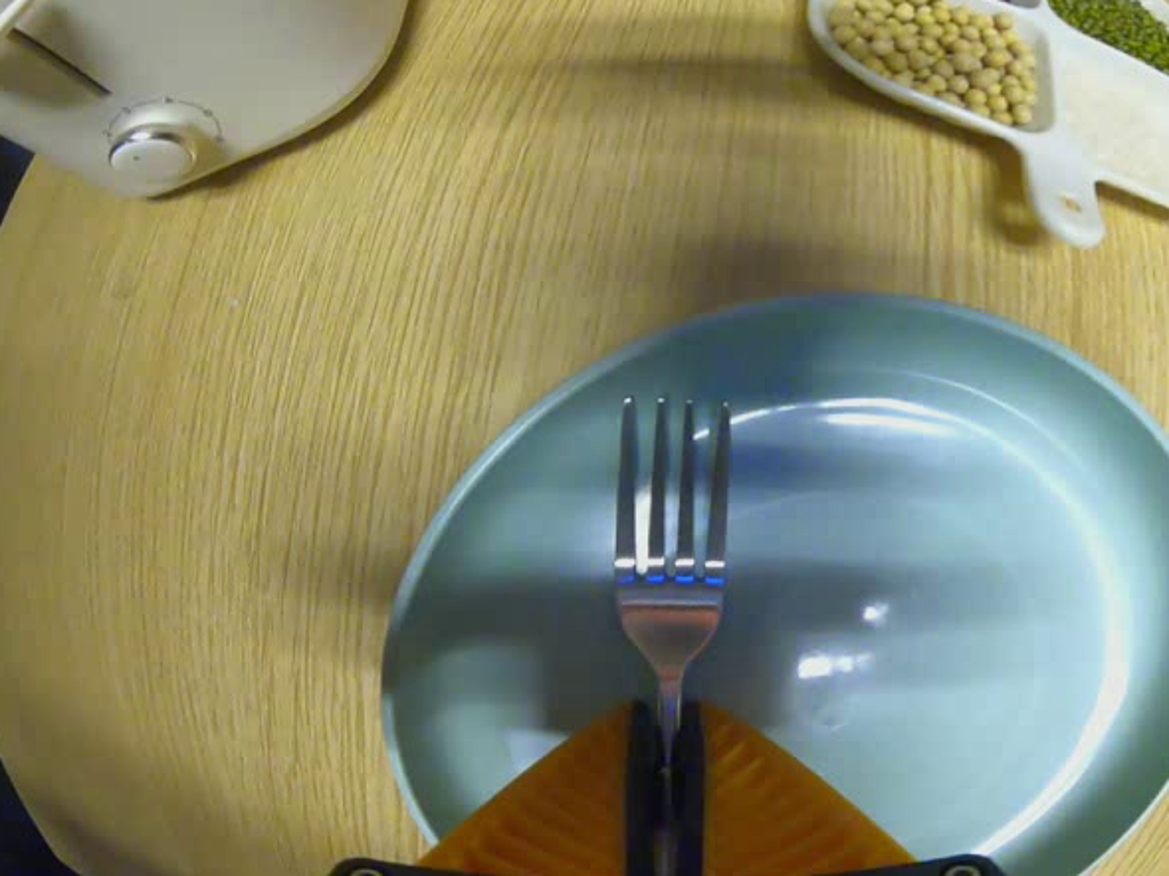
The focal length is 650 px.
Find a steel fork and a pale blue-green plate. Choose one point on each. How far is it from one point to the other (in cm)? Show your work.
Steel fork: at (666, 585), depth ≈ 13.8 cm
Pale blue-green plate: at (965, 649), depth ≈ 14.4 cm
Gap across the image ≈ 7.8 cm
Depth gap = 14.4 - 13.8 = 0.6 cm
Distance = √(gap across the image² + depth gap²) = √(7.8² + 0.6²) = 7.8 cm
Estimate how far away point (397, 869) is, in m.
0.062
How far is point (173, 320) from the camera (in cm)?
16.5
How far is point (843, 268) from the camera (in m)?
0.158
